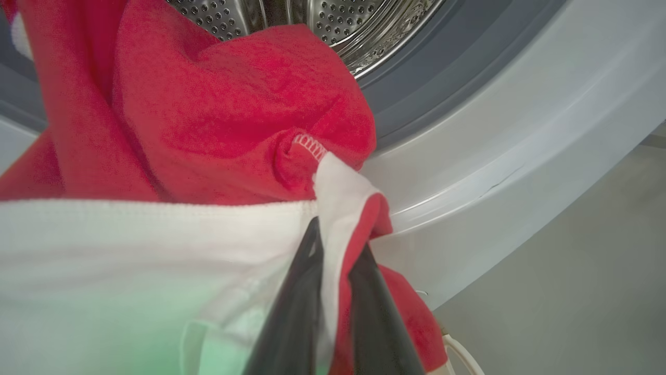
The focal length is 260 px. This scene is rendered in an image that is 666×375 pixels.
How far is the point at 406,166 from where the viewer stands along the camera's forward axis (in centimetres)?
19.1

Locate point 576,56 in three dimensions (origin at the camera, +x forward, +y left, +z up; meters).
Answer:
(0.137, -0.138, 0.082)

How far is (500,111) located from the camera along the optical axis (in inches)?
6.37

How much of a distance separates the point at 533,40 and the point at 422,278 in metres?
0.244

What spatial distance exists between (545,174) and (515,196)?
2.5 centimetres

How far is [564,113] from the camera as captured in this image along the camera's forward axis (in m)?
0.162

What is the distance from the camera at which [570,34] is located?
12.9cm

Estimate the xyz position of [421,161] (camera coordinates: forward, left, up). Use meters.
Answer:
(0.187, -0.065, 0.029)

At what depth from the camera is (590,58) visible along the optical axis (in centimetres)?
13.7

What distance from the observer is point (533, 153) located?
0.180 m

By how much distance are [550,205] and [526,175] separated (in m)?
0.045

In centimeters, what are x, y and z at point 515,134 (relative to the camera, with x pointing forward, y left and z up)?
(17.5, -12.7, 4.6)

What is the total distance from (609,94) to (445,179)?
11.0 cm

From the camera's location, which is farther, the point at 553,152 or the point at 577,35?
the point at 553,152

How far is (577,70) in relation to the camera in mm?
142

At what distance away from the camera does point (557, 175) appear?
0.602ft

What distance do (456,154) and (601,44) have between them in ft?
0.315

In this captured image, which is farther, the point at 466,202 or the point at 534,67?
the point at 466,202

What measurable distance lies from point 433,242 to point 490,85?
0.460ft

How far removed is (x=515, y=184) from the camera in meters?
0.191
